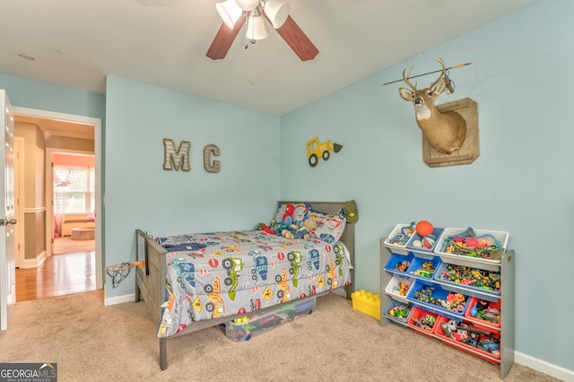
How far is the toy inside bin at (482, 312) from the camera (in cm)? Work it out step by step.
Opposite edges: (465, 313), (500, 312)
Real size ~ 25.8 cm
Size in pixels = sqrt((500 - 465)**2 + (313 - 312)**2) = 35 px
Focal length ~ 270 px
Depth = focal length * real size / size in pixels = 270 * 25.8 / 35 = 199.0 cm
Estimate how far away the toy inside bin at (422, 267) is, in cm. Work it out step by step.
Opposite edges: (408, 268), (437, 267)
Real size ~ 25.2 cm
Size in pixels = sqrt((437 - 408)**2 + (268 - 267)**2) = 29 px
Depth = focal length * real size / size in pixels = 270 * 25.2 / 29 = 234.6 cm
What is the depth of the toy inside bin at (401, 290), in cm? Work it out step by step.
Opposite edges: (387, 283), (409, 290)
Real size ~ 21.3 cm
Size in pixels = sqrt((409 - 387)**2 + (290 - 283)**2) = 23 px
Depth = focal length * real size / size in pixels = 270 * 21.3 / 23 = 250.0 cm
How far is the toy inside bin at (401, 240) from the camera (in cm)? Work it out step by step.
Opposite edges: (399, 223), (399, 254)
Real size ~ 27.9 cm
Size in pixels = 254 - 223 = 31 px
Depth = focal length * real size / size in pixels = 270 * 27.9 / 31 = 243.0 cm
